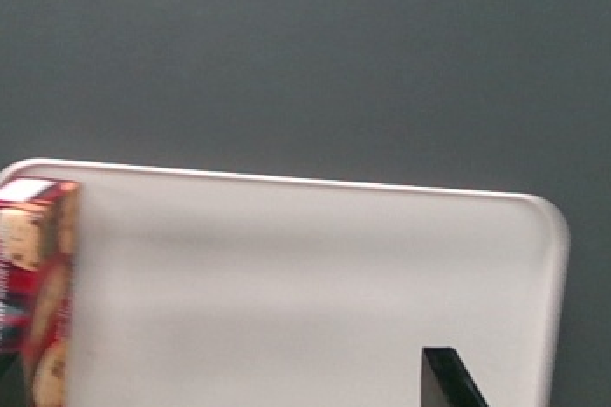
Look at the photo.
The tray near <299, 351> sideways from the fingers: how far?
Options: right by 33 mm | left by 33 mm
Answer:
right by 33 mm
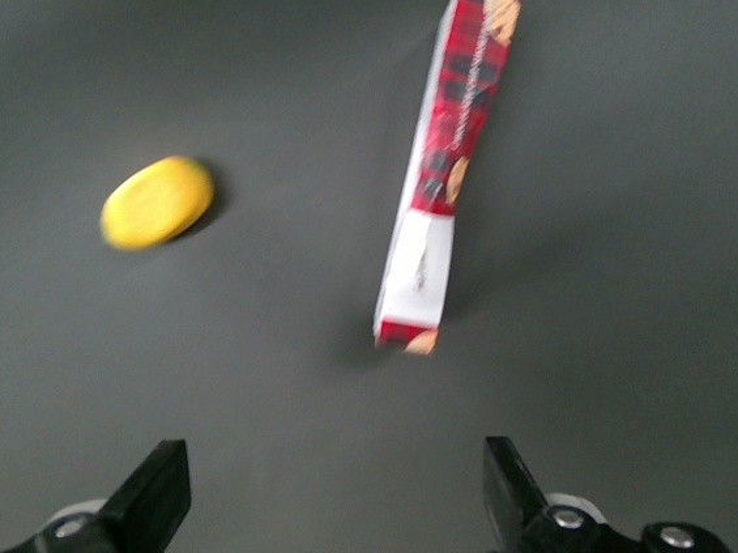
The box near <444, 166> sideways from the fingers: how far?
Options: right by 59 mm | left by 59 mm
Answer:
right by 59 mm
